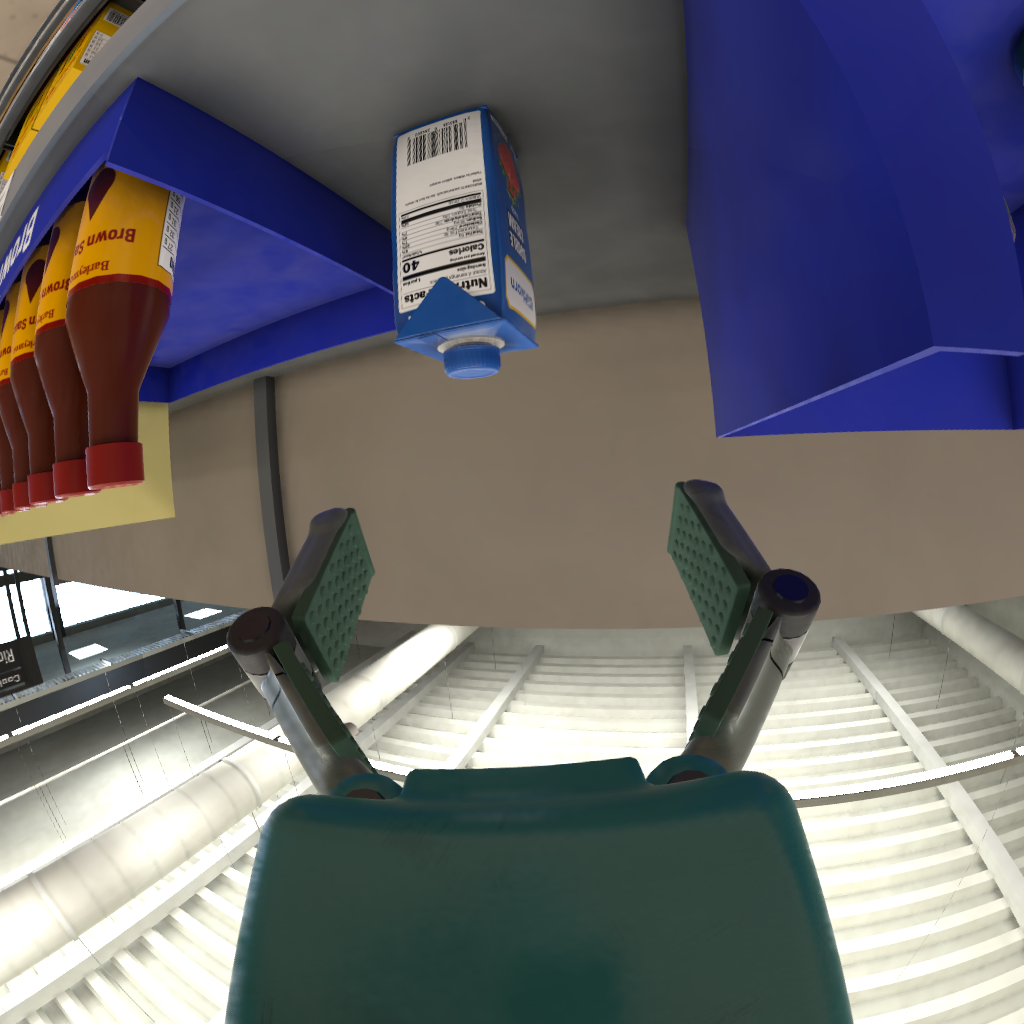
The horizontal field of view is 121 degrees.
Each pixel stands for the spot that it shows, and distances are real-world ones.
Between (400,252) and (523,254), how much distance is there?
2.37 inches

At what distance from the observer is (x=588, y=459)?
546 mm

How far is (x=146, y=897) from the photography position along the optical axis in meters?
2.816

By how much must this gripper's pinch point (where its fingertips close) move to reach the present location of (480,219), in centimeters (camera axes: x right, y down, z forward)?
(-1.5, -13.3, 4.7)

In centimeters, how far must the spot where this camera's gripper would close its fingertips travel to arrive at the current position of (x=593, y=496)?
42.4

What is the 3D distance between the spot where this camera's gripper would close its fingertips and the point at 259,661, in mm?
77

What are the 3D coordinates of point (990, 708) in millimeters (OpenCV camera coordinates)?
(7398, 3038, 4366)

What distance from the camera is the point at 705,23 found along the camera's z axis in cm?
9.3

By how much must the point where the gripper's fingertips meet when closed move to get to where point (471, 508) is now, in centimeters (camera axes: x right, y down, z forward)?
(-5.2, -1.0, 46.1)

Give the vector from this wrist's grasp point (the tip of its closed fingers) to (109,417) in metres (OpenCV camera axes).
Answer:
(-0.165, -0.044, 0.009)

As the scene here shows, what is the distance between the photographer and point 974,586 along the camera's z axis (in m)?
0.403

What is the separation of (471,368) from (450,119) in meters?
0.132

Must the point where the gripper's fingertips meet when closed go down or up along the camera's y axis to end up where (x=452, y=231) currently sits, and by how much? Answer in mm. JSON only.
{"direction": "up", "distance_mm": 130}

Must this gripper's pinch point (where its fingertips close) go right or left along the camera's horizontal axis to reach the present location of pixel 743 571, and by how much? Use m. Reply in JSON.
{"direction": "right", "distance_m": 0.049}

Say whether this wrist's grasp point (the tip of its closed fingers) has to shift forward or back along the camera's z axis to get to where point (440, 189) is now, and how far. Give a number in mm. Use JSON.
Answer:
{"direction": "forward", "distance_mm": 50}

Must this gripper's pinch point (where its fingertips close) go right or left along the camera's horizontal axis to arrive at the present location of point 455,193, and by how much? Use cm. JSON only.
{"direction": "left", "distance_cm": 2.7}

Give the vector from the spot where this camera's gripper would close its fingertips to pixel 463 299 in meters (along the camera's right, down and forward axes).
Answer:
(-0.022, -0.095, 0.052)

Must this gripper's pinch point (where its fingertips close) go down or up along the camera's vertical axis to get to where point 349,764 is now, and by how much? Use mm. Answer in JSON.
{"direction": "down", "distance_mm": 39}

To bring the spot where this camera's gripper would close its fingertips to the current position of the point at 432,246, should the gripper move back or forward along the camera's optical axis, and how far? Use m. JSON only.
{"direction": "forward", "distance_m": 0.054}
